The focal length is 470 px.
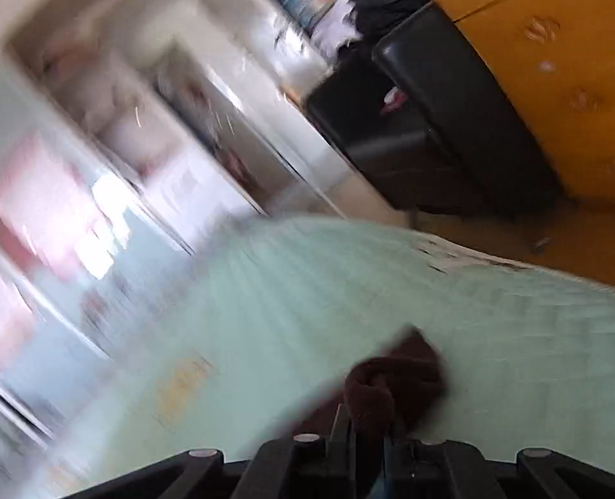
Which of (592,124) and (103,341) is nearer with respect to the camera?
(592,124)

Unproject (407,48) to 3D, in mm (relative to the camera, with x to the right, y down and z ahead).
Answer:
(201, -435, 951)

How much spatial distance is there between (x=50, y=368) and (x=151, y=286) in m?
0.73

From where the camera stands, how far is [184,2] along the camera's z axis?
10.039 feet

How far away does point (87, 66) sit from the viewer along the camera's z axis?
2.42m

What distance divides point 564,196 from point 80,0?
8.971 ft

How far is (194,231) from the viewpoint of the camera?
2.36 meters

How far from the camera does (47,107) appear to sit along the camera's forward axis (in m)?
2.12

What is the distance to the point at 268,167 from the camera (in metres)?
3.71

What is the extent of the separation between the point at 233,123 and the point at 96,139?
158.0 cm

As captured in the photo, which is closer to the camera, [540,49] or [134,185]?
[540,49]

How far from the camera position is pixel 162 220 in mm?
2320

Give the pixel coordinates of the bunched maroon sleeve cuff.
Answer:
(393,383)

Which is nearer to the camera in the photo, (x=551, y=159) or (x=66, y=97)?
(x=551, y=159)

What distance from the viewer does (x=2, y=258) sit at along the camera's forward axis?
2125 millimetres

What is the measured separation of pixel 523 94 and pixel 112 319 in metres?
2.10

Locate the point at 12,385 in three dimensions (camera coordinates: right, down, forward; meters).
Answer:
(-1.628, 0.668, 2.176)

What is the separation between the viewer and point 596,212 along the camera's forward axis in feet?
3.31
